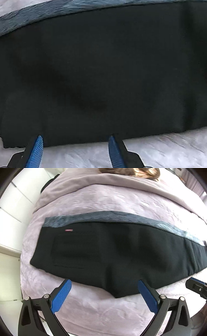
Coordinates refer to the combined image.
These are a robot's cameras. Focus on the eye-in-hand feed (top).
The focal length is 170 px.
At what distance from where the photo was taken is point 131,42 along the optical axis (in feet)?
0.57

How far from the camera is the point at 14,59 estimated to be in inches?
8.89

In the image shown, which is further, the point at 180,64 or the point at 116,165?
the point at 180,64

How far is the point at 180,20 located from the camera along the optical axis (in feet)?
0.52

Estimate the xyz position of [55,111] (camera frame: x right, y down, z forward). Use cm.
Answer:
(-5.7, 3.3, 19.5)

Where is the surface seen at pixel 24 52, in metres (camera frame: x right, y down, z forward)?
(-0.109, -0.045, 0.219)

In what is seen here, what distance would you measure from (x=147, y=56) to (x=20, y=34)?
0.18 m

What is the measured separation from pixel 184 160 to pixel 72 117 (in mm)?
131

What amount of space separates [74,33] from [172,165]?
0.588ft

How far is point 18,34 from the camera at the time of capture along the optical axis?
0.22m

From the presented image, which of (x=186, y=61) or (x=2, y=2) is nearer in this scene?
(x=186, y=61)

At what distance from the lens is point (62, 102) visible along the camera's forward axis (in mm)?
194

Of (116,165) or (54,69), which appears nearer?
(116,165)

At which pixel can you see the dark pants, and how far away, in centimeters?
[107, 72], 17.7 centimeters

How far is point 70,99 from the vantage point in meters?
0.19

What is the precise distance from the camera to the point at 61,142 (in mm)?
184

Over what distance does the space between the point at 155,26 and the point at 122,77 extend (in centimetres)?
6.4

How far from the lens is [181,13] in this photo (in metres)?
0.16
